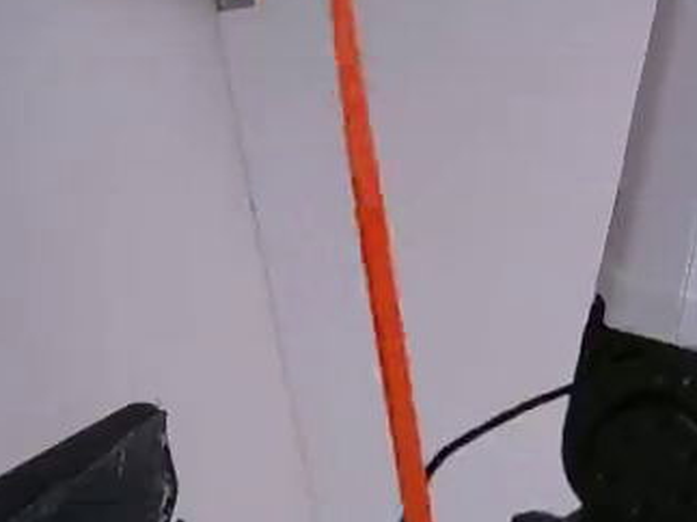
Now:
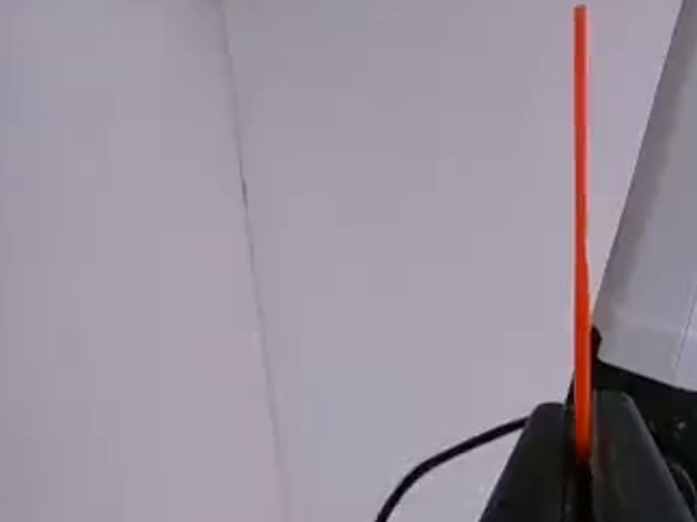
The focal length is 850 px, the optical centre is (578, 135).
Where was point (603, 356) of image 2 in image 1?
[608, 322]
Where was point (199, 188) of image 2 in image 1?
[208, 203]
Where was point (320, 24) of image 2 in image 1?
[316, 36]
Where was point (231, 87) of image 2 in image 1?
[233, 103]
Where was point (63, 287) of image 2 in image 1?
[84, 307]
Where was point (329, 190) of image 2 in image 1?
[335, 198]
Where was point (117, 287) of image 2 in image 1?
[136, 304]
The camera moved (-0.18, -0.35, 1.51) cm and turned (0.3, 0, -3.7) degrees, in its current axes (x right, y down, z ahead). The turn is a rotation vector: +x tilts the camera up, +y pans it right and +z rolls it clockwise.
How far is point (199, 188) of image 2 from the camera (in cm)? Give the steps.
Match in image 1: (208, 203)
Lens distortion: small
Without the rotation = (208, 203) rotated by (-0.3, 0, 3.7) degrees = (204, 183)
Shift in x = 204 - 199 = 5 px, too small to triangulate
Estimated depth ≈ 72.1 cm
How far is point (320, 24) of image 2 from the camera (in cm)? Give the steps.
Match in image 1: (316, 36)
Lens distortion: small
Without the rotation = (316, 36) rotated by (-0.3, 0, 3.7) degrees = (323, 24)
Shift in x = 323 - 320 = 3 px, too small to triangulate
Estimated depth ≈ 78.4 cm
